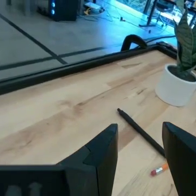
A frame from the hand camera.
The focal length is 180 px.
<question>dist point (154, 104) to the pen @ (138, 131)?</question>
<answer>approx 12.0cm</answer>
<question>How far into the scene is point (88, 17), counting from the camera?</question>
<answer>It's about 411.1cm away.</answer>
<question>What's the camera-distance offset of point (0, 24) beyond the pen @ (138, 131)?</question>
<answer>I'd say 245.2cm.</answer>
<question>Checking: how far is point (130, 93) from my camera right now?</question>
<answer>44.4cm.</answer>
